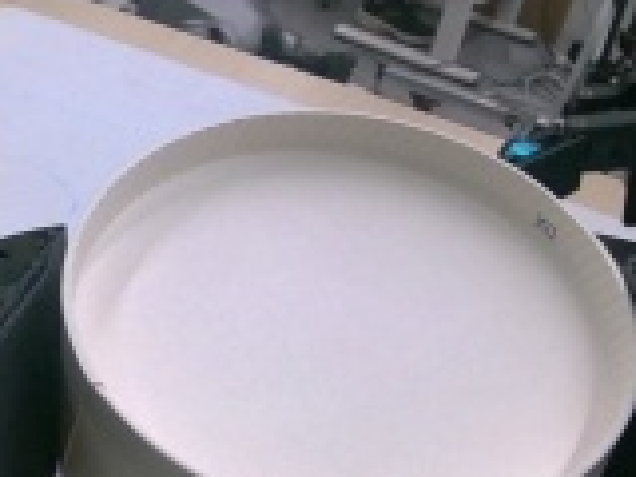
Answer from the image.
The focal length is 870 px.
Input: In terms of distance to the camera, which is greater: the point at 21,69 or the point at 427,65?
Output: The point at 427,65 is further away.
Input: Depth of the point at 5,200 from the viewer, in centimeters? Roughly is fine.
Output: It's about 38 cm away.
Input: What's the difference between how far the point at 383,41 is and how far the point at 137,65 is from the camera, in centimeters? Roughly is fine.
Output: My estimate is 228 cm.
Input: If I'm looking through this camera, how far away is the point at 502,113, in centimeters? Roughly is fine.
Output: Approximately 241 cm.
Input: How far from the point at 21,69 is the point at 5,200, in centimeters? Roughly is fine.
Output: Somewhere around 16 cm.
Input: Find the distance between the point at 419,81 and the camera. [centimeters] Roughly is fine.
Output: It's about 244 cm away.
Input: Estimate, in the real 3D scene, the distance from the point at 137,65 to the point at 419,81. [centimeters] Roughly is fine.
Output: Around 194 cm.
